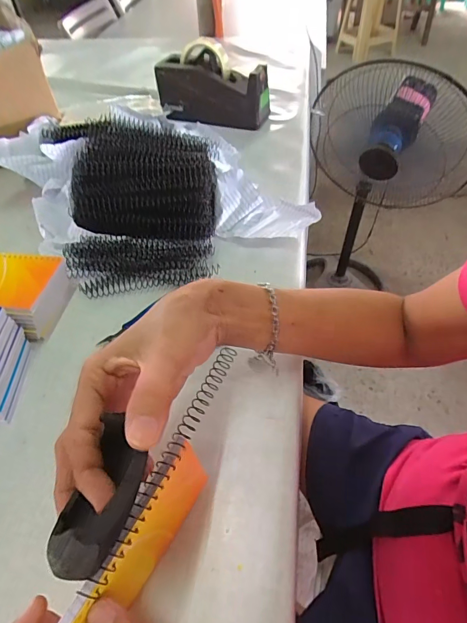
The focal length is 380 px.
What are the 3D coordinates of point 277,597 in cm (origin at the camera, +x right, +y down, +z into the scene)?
(3.0, 19.2, 25.7)

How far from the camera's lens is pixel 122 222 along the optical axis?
45.3 centimetres

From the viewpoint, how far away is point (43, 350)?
1.307 feet

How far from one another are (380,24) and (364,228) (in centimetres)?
132.1

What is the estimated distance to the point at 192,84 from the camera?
2.144ft

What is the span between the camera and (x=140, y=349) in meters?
0.23

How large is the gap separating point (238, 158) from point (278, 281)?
232mm

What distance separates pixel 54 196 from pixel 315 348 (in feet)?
1.28

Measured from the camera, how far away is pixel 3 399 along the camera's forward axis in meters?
0.33

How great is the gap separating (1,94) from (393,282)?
4.482 ft

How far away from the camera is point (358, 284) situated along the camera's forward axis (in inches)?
55.33

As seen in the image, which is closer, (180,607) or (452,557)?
(180,607)

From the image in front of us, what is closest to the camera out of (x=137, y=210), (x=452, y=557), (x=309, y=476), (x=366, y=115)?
(x=452, y=557)

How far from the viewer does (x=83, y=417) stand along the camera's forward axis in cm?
21.1

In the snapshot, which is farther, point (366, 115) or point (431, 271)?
point (431, 271)

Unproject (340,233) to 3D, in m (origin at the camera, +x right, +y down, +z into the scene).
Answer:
(0.476, -0.343, 1.694)

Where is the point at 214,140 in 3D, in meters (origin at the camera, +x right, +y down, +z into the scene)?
(-0.027, -0.246, 0.551)

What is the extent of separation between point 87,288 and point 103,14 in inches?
61.22

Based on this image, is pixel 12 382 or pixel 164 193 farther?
pixel 164 193

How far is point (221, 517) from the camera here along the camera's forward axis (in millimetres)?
287

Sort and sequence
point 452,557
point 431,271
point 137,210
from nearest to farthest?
1. point 452,557
2. point 137,210
3. point 431,271

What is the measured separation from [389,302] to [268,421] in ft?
0.51

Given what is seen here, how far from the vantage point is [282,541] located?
27.8cm
